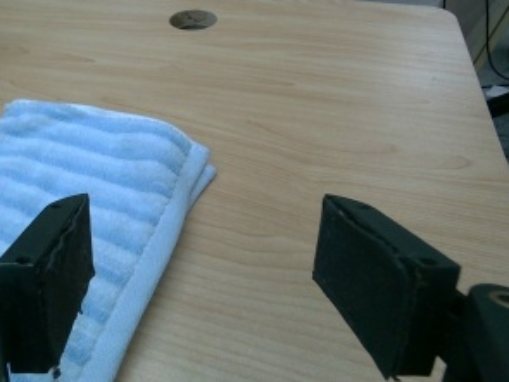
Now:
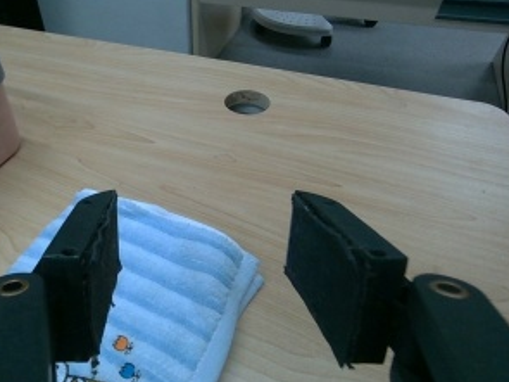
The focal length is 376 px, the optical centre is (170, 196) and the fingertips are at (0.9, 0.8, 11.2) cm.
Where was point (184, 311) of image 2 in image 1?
[127, 200]
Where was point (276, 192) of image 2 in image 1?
[227, 94]
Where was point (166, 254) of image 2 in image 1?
[106, 151]
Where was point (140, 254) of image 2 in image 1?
[77, 153]
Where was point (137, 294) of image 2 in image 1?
[74, 190]
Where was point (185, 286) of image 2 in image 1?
[128, 177]
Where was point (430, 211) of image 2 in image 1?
[384, 99]
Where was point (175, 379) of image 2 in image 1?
[118, 265]
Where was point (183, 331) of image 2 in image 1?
[127, 218]
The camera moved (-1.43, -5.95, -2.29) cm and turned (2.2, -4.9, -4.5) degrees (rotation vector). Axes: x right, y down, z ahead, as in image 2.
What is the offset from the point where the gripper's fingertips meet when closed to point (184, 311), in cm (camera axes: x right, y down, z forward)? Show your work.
Same point in image 1: (127, 200)
Lens distortion: small
Without the rotation = (127, 200) rotated by (-2.2, 4.9, 4.5) degrees = (159, 212)
Parallax in y = 212 − 311 = -99 px
Pixels from centre = 212 − 196 = 16 px
Depth = (focal length × move down − pixels from centre × move ahead) / parallax = (376 × (-5.95) − 16 × (-2.29)) / (-99) = (-2237.2 − (-36.64)) / (-99) = -2200.56 / (-99) = 22.2 cm
Right of the camera = (x − centre x) × depth / focal length = (184 − 170) × 22.2 / 376 = 0.8 cm
Down from the camera = (y − centre y) × depth / focal length = (311 − 196) × 22.2 / 376 = 6.8 cm
Offset = (right, down, depth) − fingertips = (0.8, 6.8, 22.2) − (0.9, 0.8, 11.2) = (-0.1, 6.0, 11.0) cm
Between the fingers? no
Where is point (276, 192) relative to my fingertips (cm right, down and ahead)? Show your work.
Same point in image 1: (227, 94)
Lens distortion: small
Without the rotation = (227, 94) rotated by (-2.2, 4.9, 4.5) degrees = (267, 114)
Parallax in y = 114 − 192 = -78 px
Pixels from centre = 114 − 196 = -82 px
Depth = (focal length × move down − pixels from centre × move ahead) / parallax = (376 × (-5.95) − (-82) × (-2.29)) / (-78) = (-2237.2 − 187.78) / (-78) = -2424.98 / (-78) = 31.1 cm
Right of the camera = (x − centre x) × depth / focal length = (276 − 170) × 31.1 / 376 = 8.8 cm
Down from the camera = (y − centre y) × depth / focal length = (192 − 196) × 31.1 / 376 = -0.3 cm
Offset = (right, down, depth) − fingertips = (8.8, -0.3, 31.1) − (0.9, 0.8, 11.2) = (7.9, -1.1, 19.9) cm
Between the fingers? no
